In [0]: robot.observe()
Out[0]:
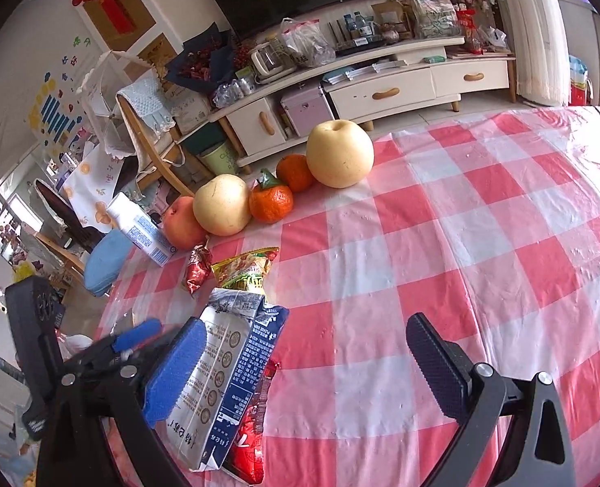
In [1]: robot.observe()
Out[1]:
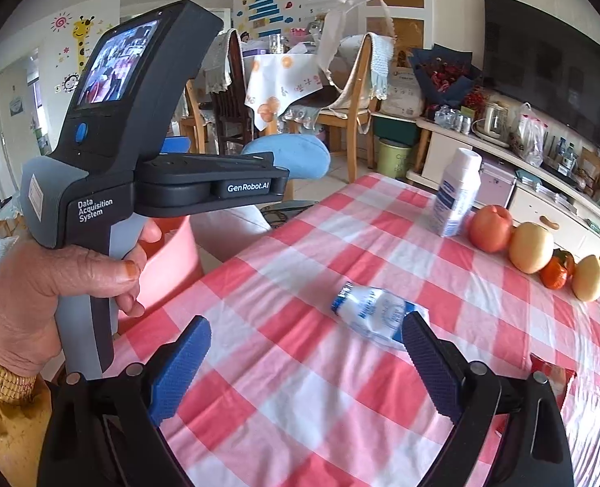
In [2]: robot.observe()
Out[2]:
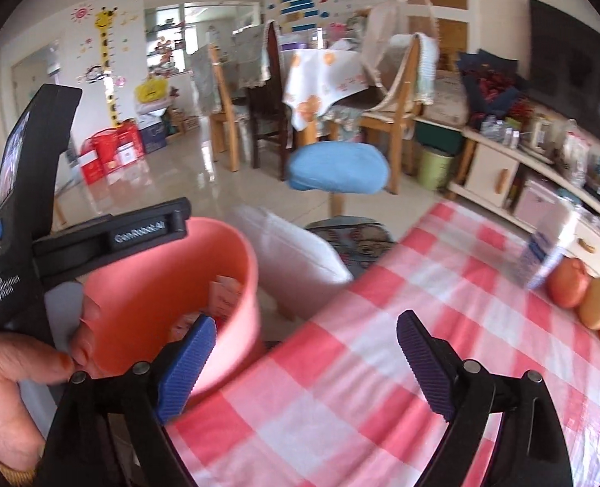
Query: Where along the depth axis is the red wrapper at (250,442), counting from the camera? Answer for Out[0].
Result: roughly 0.136m
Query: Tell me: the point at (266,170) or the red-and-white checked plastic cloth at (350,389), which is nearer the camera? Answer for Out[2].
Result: the red-and-white checked plastic cloth at (350,389)
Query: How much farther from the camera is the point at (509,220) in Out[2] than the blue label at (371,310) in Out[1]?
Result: 0.805m
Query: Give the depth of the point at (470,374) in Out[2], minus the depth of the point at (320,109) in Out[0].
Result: -1.062m
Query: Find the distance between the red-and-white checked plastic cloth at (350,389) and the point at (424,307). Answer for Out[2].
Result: roughly 0.126m
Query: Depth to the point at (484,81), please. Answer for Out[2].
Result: roughly 0.806m
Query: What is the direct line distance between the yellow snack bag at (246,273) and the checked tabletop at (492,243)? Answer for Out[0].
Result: roughly 0.223m
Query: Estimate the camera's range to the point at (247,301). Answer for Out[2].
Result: roughly 0.193m
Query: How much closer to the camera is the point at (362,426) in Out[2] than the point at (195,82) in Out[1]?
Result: 1.143m
